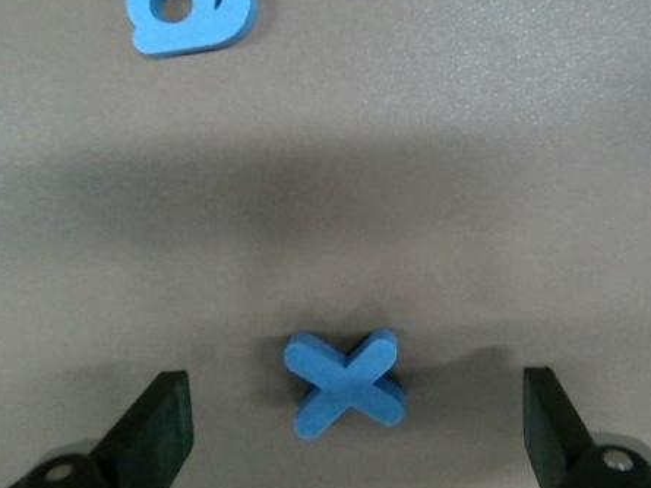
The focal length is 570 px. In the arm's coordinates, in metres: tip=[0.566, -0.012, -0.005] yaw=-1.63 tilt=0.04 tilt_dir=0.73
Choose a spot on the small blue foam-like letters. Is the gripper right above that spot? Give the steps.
Small blue foam-like letters: at (345, 382)
Spot straight below the gripper: (357, 379)
Error right in the picture ≈ -0.002 m
Error up in the picture ≈ 0.003 m
Picture right, in the arm's axes = (cos(yaw), sin(yaw)) = (cos(-1.63), sin(-1.63)) = (-0.059, -0.998)
Picture up, in the arm's axes = (-sin(yaw), cos(yaw)) = (0.998, -0.059)
Move = error right × picture right + error up × picture up = -0.002 × (-0.059, -0.998) + 0.003 × (0.998, -0.059) = (0.003, 0.002) m
Goal = tip + move = (0.566, -0.012) + (0.003, 0.002) = (0.569, -0.010) m
Length of the move = √(0.003² + 0.002²) = 0.004 m
Lined up (within 0.02 m)? 0.004 < 0.02, so yes
